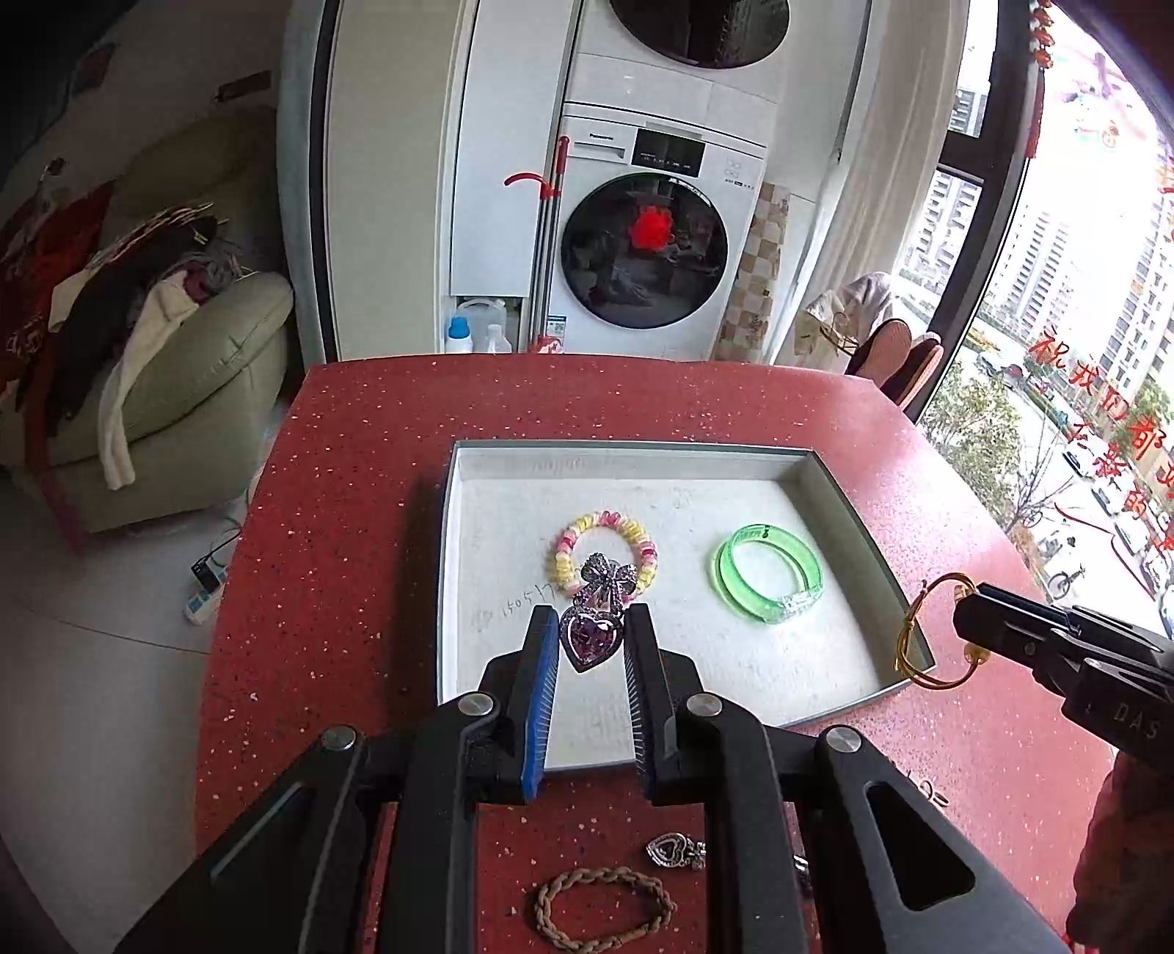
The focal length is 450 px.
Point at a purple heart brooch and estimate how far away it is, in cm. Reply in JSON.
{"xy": [588, 641], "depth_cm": 12.8}
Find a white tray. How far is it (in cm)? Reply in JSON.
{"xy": [630, 450], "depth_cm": 32.6}
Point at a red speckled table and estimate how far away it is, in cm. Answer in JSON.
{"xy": [331, 514], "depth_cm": 28.3}
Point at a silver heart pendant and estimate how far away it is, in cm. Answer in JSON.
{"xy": [671, 852], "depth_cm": 16.5}
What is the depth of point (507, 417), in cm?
38.4
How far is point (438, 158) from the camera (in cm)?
67.8
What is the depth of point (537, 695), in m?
0.08
